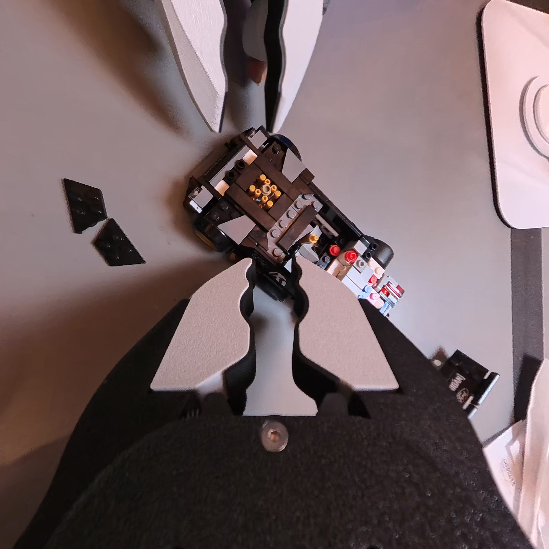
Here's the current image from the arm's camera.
Q: Depth estimate for point (x=529, y=415), please. In inches, please.
A: 8.6
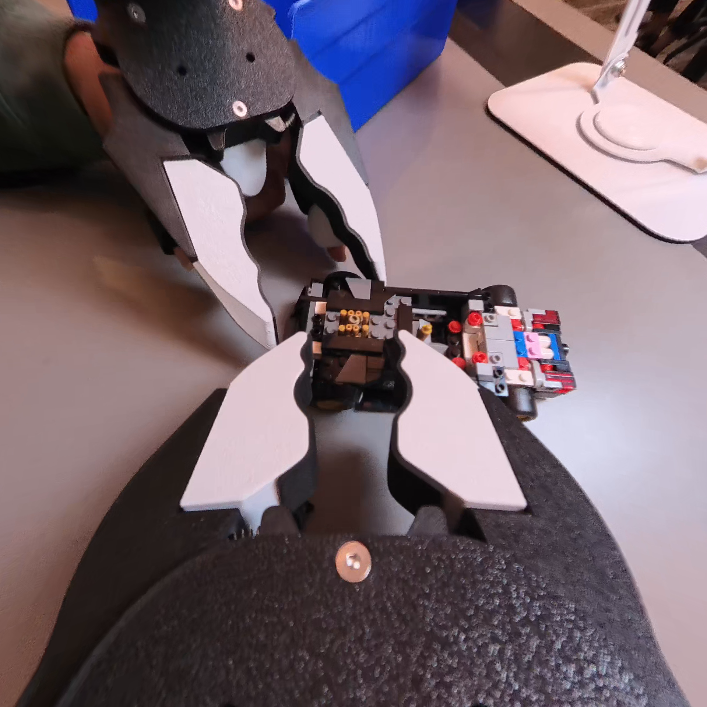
Q: Depth estimate for point (x=324, y=118), please. In inches, please.
A: 5.9
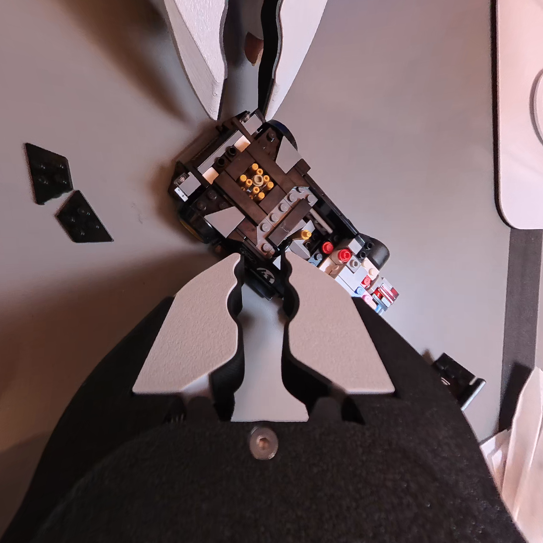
Q: Depth estimate for point (x=391, y=336), please. In inches, please.
A: 3.1
